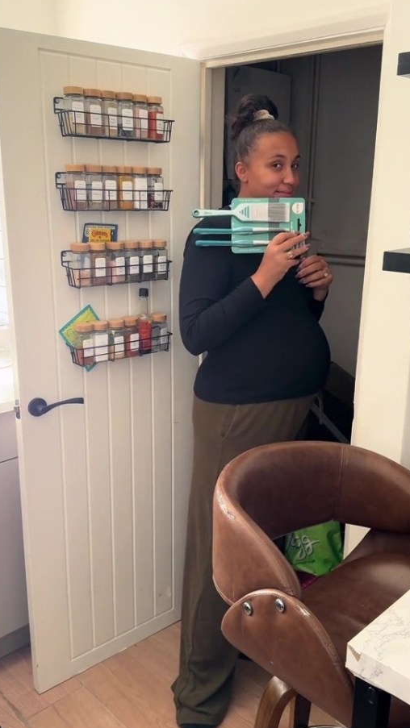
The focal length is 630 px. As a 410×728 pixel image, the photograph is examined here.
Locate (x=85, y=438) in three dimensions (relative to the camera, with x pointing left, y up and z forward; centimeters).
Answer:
(36, -22, 190)

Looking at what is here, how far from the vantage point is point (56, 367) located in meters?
1.79

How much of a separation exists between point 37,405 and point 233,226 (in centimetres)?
72

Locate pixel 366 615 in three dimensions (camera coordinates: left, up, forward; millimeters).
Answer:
(-295, -462, 1162)

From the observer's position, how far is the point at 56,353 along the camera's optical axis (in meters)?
1.78

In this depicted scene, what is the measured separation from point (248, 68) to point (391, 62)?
1.34 m

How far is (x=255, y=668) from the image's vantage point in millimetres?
2081

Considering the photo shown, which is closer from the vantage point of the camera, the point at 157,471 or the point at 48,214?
the point at 48,214

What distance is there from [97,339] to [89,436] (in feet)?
1.00

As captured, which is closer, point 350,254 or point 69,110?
point 69,110

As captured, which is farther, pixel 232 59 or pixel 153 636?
pixel 153 636

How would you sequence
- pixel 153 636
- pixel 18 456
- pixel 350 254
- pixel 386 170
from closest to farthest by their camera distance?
pixel 386 170 < pixel 18 456 < pixel 153 636 < pixel 350 254

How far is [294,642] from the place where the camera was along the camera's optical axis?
0.97 metres

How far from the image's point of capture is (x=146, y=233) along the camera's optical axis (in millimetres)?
1890

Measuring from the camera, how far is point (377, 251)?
1.51 metres

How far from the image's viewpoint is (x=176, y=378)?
2.09m

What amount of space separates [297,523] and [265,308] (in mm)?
590

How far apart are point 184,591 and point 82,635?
398 millimetres

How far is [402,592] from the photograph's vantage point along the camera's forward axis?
1202mm

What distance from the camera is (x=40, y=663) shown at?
6.32ft

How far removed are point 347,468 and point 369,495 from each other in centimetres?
7

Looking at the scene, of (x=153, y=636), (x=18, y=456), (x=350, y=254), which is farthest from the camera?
(x=350, y=254)

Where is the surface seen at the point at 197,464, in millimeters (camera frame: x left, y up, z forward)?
(22, -292, 1838)
